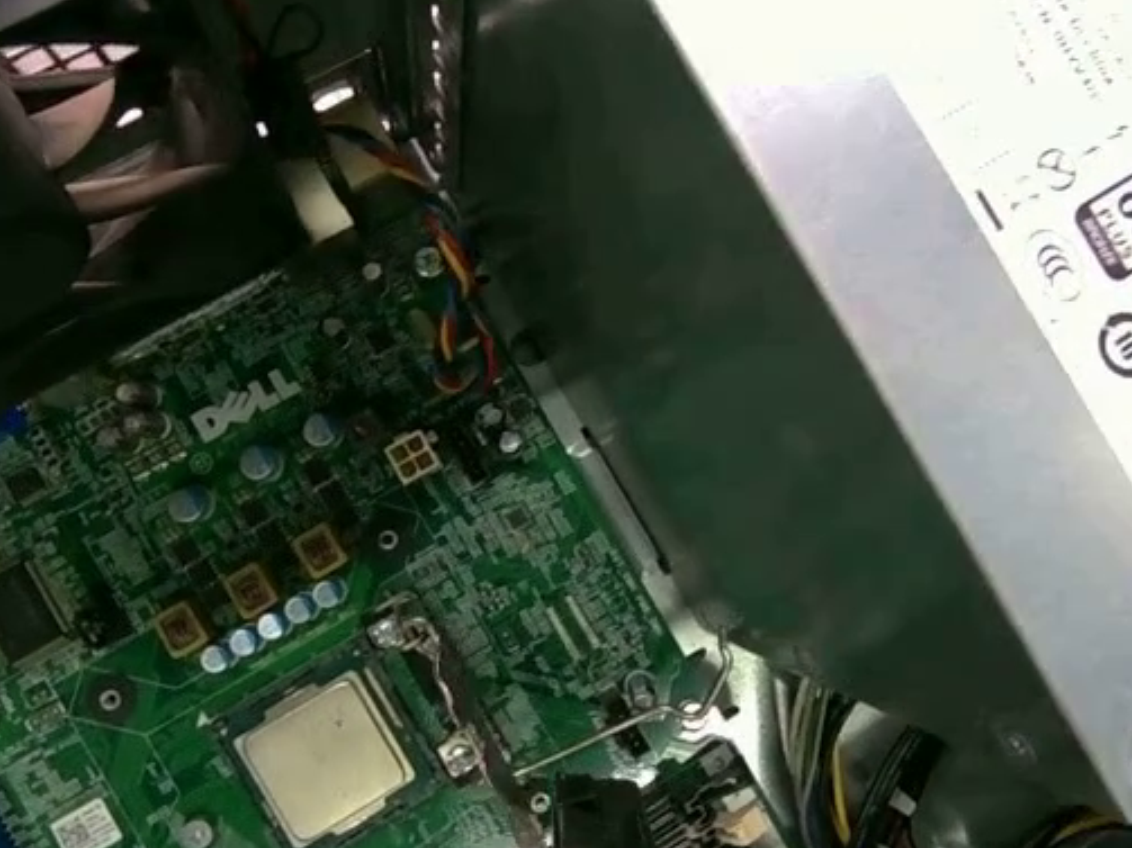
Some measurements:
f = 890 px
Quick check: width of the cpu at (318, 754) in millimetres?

35 millimetres.

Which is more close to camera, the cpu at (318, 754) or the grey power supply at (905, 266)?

The grey power supply.

